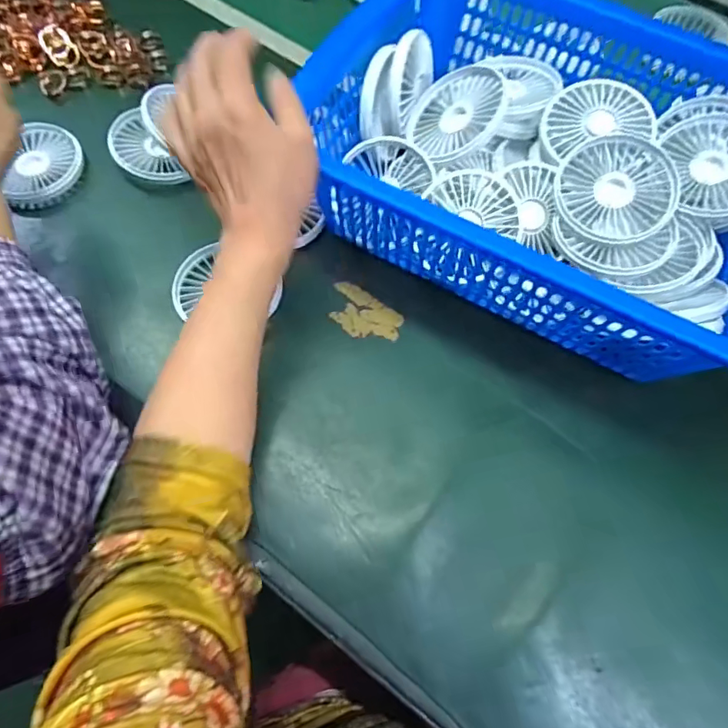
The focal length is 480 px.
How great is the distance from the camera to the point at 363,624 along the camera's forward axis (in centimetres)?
31.3

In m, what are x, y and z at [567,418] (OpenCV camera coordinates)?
(0.164, 0.045, 0.392)

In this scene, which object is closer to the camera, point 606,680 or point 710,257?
point 606,680

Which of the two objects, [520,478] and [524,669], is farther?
[520,478]

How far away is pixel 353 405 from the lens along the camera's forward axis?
376 millimetres

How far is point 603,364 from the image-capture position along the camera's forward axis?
1.279ft

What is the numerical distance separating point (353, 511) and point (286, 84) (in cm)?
29.4

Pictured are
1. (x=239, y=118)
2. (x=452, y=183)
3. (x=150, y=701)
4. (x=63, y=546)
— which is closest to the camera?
(x=150, y=701)

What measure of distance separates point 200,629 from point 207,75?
1.010 ft

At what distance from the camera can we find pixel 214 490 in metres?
0.28

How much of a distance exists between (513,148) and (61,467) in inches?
16.51

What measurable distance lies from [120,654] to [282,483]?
0.17m

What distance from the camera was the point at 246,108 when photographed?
28.8 cm

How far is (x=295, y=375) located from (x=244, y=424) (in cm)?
7.7

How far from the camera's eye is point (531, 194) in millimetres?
405

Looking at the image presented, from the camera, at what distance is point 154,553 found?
0.23 metres

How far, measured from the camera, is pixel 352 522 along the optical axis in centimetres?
34.3

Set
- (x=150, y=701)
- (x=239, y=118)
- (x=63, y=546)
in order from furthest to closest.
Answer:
(x=239, y=118) > (x=63, y=546) > (x=150, y=701)

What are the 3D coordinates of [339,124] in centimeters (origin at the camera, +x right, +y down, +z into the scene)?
(-2.1, -19.4, 40.2)

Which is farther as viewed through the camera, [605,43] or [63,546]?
[605,43]

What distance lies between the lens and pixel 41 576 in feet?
0.76

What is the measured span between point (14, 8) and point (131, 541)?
61.1 cm

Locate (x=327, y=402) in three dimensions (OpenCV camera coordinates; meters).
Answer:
(-0.029, 0.031, 0.375)
